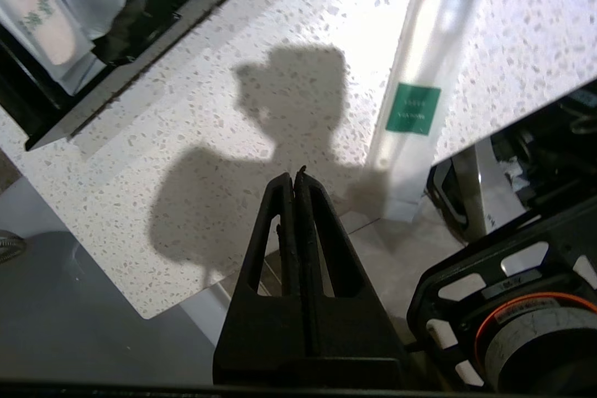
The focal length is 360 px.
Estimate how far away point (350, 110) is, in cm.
22.8
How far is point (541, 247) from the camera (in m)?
0.258
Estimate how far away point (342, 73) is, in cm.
22.1
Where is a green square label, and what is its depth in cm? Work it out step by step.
Position in the image: (412, 108)
Edges: (406, 132), (419, 86)
Size in pixels = sqrt((419 - 406)^2 + (132 - 86)^2) = 48 px
True size ≈ 2.7 cm
Distance = focal length * true size / size in pixels = 360 * 2.7 / 48 = 20.3 cm
